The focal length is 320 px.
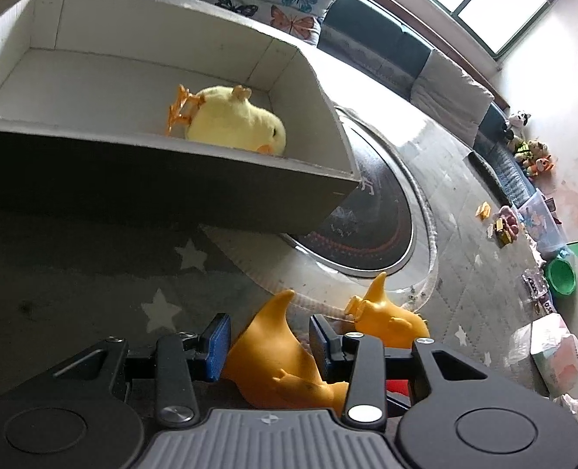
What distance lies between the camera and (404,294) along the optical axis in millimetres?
279

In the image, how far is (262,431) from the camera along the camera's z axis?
5.6cm

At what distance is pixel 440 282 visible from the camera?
319 mm

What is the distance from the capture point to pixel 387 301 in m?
0.210

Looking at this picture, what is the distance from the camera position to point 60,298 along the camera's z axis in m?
0.138

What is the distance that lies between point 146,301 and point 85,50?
25.0 centimetres

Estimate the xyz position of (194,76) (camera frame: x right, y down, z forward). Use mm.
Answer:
(-91, -158, 284)

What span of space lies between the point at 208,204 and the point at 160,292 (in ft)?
0.193

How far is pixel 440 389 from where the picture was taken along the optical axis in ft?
0.215

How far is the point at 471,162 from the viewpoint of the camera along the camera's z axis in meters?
0.645

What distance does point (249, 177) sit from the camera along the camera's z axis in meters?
0.171

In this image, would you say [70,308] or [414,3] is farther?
[414,3]

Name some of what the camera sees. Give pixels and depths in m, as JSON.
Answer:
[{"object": "open cardboard box", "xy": [139, 155], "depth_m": 0.136}, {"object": "grey star-print cloth", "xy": [51, 284], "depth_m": 0.139}]

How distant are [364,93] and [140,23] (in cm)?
38.5

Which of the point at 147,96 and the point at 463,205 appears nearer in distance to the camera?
the point at 147,96

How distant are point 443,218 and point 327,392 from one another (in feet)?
1.143

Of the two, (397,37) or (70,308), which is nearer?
(70,308)

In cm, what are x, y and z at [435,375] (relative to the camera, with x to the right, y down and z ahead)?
(3.9, 3.6, 7.2)
